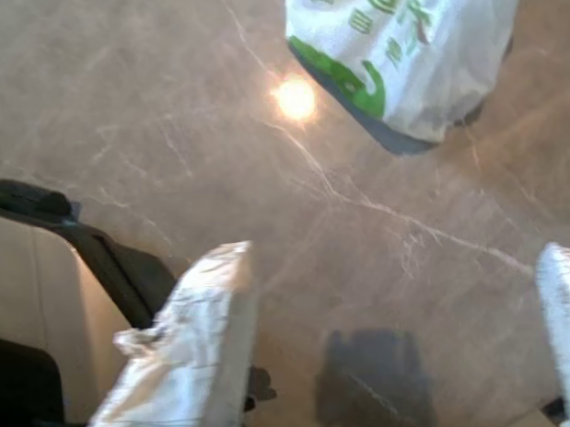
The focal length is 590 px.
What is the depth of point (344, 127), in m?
0.694
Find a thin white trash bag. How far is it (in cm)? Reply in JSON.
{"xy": [399, 28], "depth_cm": 50.8}
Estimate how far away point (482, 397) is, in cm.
75.6
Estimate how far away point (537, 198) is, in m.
0.720
